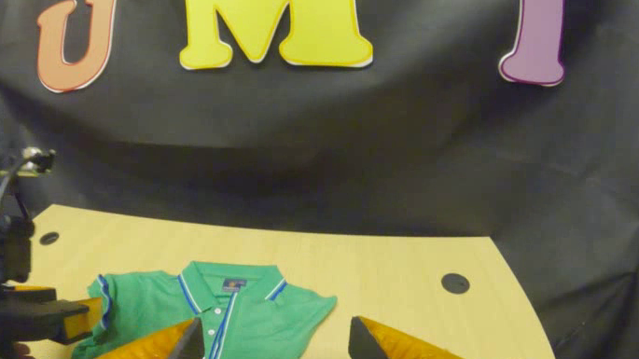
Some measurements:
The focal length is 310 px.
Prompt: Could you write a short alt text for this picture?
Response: A green collared shirt lies on a light wooden table in front of a black backdrop with colorful letters.

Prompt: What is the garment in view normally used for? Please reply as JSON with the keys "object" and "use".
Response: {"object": "shirt", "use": "worn on the upper body as clothing"}

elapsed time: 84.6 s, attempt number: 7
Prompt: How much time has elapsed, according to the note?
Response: 84.6 s

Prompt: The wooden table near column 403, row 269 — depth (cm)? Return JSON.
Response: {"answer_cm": 49}

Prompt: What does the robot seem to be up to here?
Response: Handling or folding a piece of clothing

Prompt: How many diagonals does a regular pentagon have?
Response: A regular pentagon has five diagonals.

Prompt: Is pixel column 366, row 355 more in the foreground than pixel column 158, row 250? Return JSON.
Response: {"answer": true}

